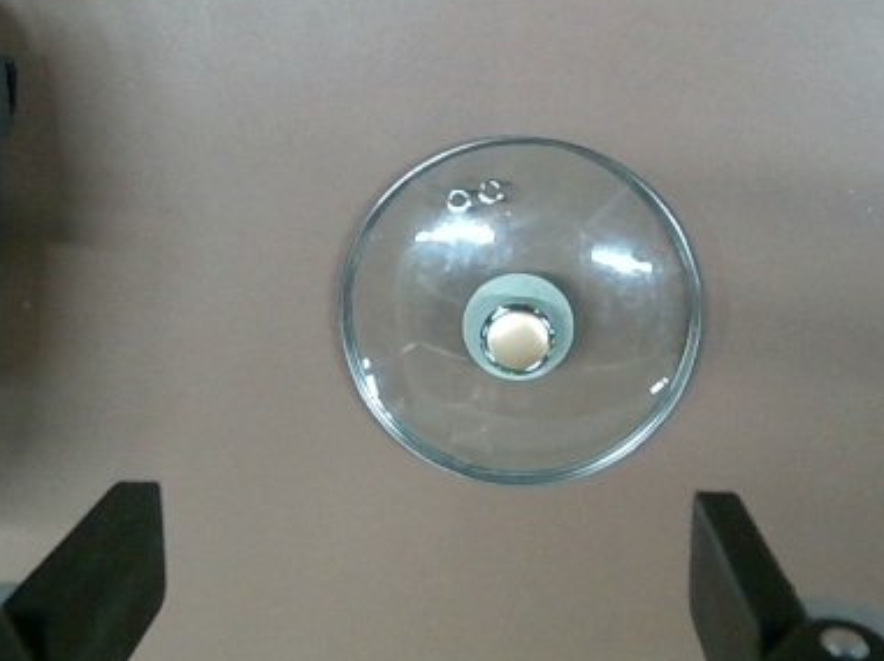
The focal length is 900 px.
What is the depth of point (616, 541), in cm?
63.2
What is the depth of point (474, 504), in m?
0.631
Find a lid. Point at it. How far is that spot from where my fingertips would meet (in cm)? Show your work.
Where the fingertips would meet: pixel (428, 540), depth ≈ 16.4 cm
Lid: pixel (520, 300), depth ≈ 55.5 cm
Ahead = object depth - fingertip depth = 55.5 - 16.4 = 39.1 cm
Right of the fingertips ≈ 3.2 cm
Down from the fingertips ≈ -0.1 cm
Straight-line distance = √(ahead² + right² + down²) = √(39.1² + 3.2² + (-0.1)²) = 39.2 cm
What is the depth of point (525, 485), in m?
0.629
